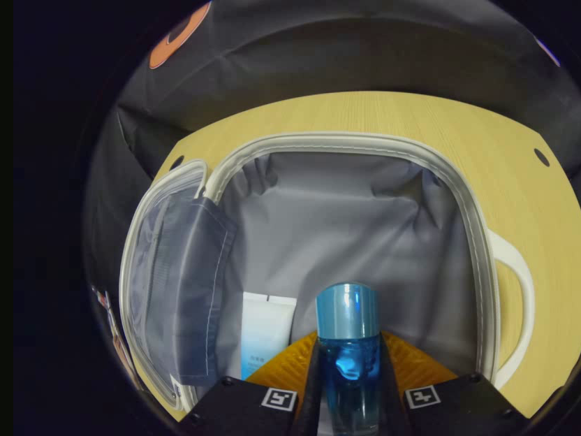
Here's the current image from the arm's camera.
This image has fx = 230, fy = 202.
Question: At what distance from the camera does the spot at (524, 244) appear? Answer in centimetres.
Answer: 14.1 cm

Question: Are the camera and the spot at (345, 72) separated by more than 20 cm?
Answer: yep

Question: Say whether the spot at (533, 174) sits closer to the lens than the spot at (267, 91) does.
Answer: yep

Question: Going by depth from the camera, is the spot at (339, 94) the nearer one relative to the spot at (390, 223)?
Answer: nope

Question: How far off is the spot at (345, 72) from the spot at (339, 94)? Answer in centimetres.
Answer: 6.5 cm

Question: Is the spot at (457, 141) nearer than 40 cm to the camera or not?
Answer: yep

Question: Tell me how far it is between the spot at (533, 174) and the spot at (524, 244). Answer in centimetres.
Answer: 17.6 cm

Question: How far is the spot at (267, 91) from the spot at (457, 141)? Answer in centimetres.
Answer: 41.6 cm

